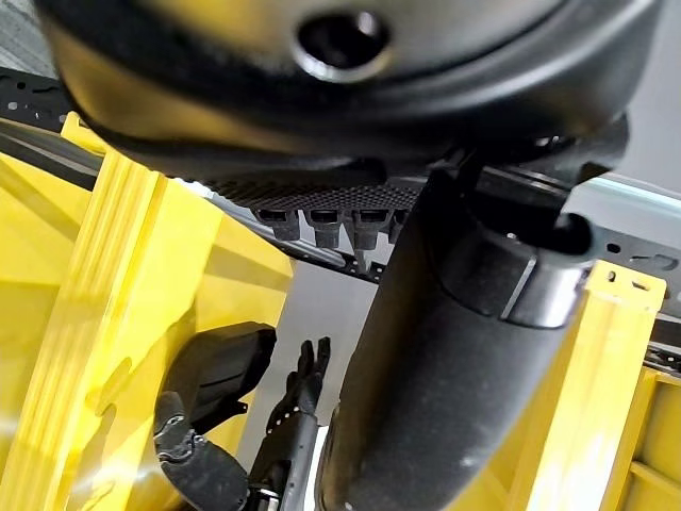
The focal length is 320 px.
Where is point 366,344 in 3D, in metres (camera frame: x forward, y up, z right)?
(0.078, -0.017, 0.002)

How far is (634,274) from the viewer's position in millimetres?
245

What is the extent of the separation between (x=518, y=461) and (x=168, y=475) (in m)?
0.278

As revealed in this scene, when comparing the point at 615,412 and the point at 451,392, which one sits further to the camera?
the point at 615,412

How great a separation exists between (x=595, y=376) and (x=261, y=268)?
1.419ft

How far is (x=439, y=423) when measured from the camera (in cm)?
6.8

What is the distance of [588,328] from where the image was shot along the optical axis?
24.5 centimetres

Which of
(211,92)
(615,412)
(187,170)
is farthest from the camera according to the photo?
(615,412)

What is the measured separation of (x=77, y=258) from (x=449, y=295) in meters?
0.335

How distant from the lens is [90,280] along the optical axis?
0.267 m

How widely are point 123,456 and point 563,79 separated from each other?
1.369 ft

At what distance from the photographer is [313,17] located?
1.67 inches

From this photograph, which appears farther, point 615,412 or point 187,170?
point 615,412

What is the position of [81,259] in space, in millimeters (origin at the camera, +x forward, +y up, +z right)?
(272, 12, -233)

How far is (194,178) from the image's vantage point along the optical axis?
0.070m

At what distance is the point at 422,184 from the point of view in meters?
0.069

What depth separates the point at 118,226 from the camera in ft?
0.882

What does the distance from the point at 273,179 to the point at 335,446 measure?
0.077 m

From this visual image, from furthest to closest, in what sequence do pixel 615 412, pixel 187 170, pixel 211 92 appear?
pixel 615 412, pixel 187 170, pixel 211 92

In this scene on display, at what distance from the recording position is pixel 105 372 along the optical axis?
265 mm

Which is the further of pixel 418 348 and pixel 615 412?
pixel 615 412

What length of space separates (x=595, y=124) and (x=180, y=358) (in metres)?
0.409

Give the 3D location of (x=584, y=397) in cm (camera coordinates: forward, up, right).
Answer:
(23.9, -9.2, 16.8)
